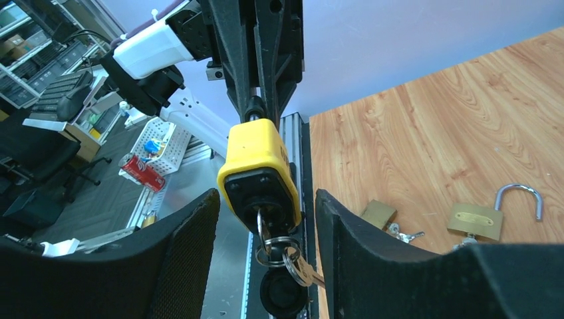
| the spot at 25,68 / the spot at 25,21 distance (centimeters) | 56.9 |
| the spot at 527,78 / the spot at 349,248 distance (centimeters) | 72.7 |
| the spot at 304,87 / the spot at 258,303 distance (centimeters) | 55.8 |
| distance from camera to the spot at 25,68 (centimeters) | 347.5 |
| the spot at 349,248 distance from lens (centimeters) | 7.6 |
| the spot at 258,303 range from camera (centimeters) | 52.5 |
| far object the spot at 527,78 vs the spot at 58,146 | spot at 58,146 |
